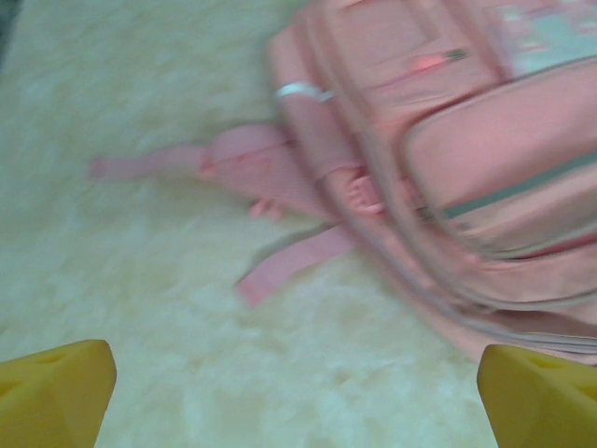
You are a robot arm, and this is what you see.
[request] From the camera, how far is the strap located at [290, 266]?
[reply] Around 32.8 cm
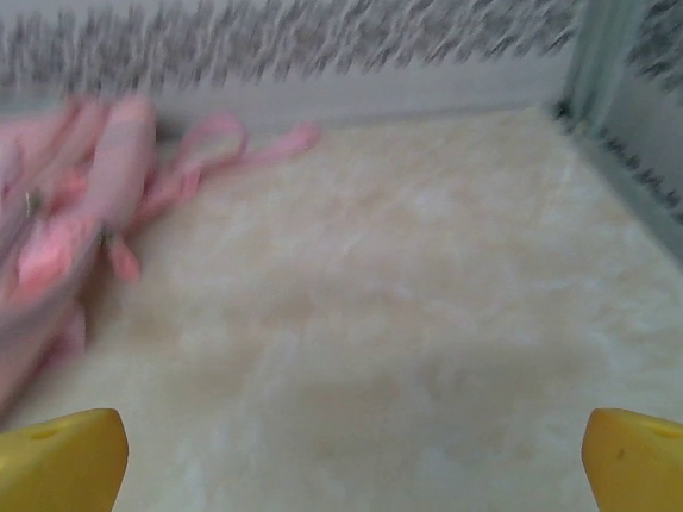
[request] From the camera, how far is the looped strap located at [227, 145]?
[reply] Around 42.7 cm
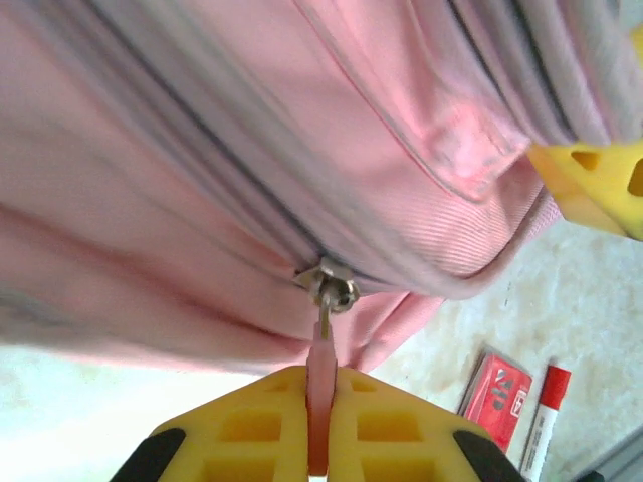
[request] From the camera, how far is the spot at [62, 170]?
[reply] Around 15.4 cm
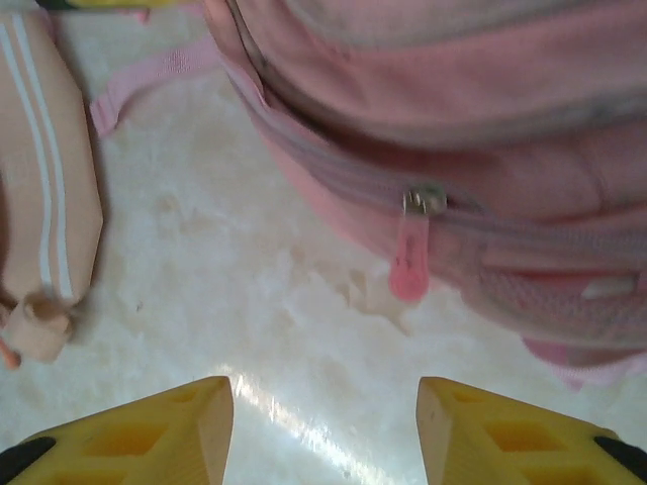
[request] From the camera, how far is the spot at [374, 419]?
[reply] Around 20.9 cm
